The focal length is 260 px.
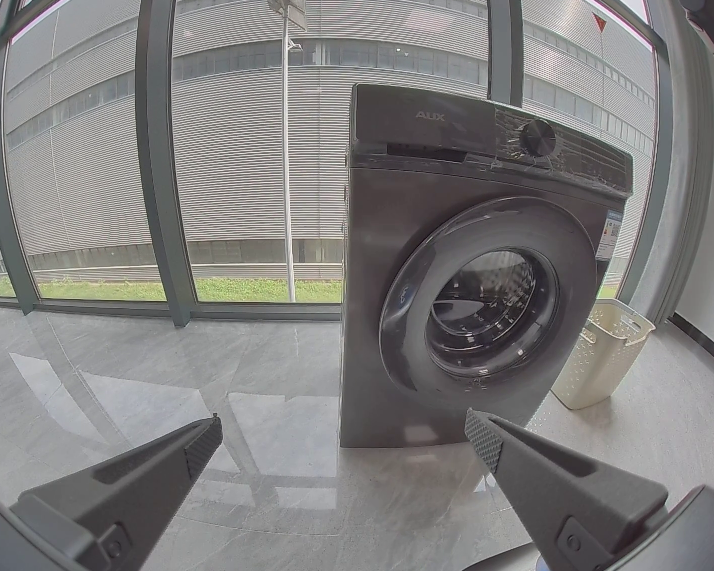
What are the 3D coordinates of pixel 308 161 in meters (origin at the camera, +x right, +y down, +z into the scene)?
(-0.199, -0.527, 1.024)

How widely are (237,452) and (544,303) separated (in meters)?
0.872

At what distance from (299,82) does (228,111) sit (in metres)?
0.322

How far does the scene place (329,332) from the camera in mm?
1192

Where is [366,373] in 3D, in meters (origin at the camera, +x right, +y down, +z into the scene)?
(0.020, 0.182, 0.525)

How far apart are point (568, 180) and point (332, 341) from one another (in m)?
1.003

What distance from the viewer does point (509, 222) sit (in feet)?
1.335

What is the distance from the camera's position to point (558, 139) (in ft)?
1.115

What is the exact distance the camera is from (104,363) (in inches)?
31.95

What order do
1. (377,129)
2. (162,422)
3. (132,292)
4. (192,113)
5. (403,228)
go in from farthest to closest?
1. (132,292)
2. (192,113)
3. (162,422)
4. (403,228)
5. (377,129)

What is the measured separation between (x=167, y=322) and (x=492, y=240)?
1440 mm

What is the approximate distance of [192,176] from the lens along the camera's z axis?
3.238ft

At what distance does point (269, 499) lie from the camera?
0.509m

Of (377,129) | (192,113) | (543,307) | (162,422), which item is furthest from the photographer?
(192,113)

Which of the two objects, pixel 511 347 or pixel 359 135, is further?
pixel 511 347

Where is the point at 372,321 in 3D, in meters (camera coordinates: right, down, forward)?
(0.029, 0.066, 0.469)

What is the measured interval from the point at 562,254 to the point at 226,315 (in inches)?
52.72

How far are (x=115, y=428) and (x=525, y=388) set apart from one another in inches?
49.20

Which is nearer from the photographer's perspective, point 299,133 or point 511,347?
point 511,347

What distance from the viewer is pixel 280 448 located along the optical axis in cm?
65.1

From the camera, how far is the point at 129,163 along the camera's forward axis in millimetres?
897

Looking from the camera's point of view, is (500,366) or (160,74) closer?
(500,366)

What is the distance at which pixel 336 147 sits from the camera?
100.8 centimetres
